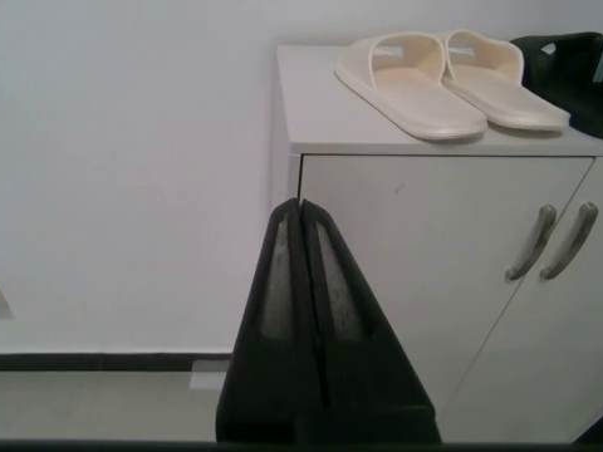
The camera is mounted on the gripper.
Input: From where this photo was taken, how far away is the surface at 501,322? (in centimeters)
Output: 45
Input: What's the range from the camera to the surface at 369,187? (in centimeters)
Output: 32
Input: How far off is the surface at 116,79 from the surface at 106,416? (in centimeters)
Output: 66
